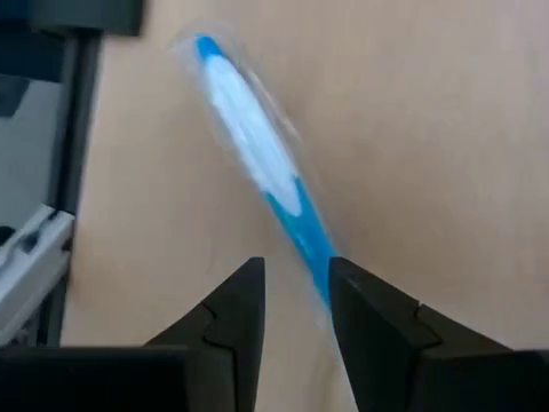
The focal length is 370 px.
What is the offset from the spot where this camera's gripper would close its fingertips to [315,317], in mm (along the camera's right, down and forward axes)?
(8, 19, 19)

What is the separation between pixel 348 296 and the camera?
0.288 ft

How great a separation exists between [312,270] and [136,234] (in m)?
0.074

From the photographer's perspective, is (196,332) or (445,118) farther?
(445,118)

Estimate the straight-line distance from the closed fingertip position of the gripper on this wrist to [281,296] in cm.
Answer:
2.6

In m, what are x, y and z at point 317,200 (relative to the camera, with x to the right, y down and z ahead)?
(0.014, -0.002, 0.125)

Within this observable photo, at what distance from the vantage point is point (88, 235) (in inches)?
6.10

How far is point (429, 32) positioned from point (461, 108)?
24 millimetres

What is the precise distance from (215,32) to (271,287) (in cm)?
9.3

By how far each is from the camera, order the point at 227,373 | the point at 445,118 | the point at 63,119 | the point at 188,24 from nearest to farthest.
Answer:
the point at 227,373, the point at 445,118, the point at 188,24, the point at 63,119

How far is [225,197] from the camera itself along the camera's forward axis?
134mm

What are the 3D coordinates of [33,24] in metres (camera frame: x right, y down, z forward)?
(-0.100, -0.075, 0.148)

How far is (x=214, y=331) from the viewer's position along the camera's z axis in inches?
2.46

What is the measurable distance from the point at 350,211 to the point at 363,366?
0.054 meters

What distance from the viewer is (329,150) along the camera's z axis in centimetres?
12.2

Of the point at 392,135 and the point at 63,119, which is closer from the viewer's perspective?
the point at 392,135

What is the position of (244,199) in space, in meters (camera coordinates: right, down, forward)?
(-0.011, -0.002, 0.132)

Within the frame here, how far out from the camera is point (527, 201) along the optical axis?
107 mm

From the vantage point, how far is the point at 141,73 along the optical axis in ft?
0.463

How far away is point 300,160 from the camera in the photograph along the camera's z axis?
0.125m

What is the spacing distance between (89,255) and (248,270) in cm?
9.6

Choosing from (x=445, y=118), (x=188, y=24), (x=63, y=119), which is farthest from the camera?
(x=63, y=119)

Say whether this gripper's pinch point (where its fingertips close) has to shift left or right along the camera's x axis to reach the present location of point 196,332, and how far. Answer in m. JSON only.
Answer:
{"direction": "left", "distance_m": 0.019}

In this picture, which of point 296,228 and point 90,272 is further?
point 90,272

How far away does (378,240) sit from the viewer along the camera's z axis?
12.0 centimetres

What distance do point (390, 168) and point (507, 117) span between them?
34 mm

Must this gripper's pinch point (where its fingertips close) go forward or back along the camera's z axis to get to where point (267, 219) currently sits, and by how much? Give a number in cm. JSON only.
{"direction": "forward", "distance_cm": 2.1}
